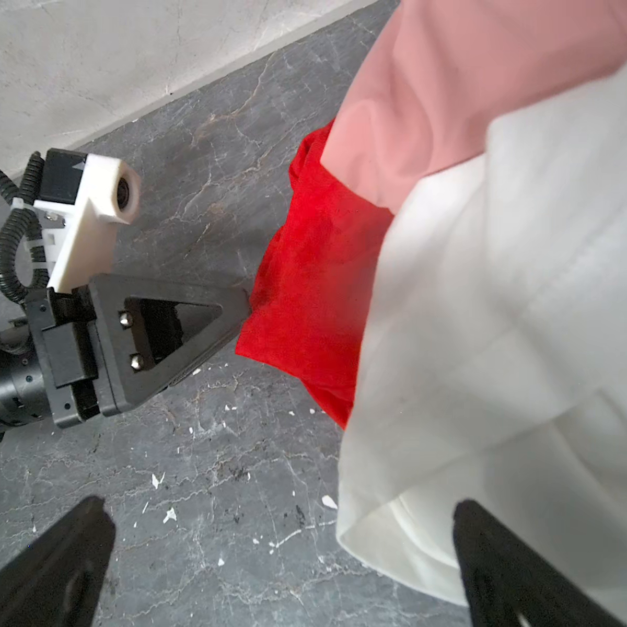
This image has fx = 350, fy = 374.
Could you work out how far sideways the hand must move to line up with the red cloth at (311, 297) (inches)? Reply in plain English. The TCP must translate sideways to align with the red cloth at (311, 297), by 0.7 in right.
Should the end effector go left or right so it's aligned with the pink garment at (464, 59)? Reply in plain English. To grasp the pink garment at (464, 59), the jaws have to slide right.
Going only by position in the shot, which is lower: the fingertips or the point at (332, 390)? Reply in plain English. In the shot, the fingertips appear lower than the point at (332, 390).
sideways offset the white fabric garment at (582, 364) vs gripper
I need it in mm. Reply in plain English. For the fingers to line up with the white fabric garment at (582, 364), the hand should shift 66 mm right.
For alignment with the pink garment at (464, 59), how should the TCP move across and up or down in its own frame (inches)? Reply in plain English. Aligning the claw with the pink garment at (464, 59) in the gripper's frame takes 2.5 in right and 4.2 in up.
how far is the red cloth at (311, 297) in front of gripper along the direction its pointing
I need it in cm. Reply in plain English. Looking down the gripper's axis, the fingertips are behind the red cloth at (311, 297) by 11.1 cm.
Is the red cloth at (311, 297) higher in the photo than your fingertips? Yes.
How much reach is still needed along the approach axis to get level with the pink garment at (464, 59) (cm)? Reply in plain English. Projected onto the approach axis, the distance from the fingertips to the pink garment at (464, 59) comes to 7.7 cm.
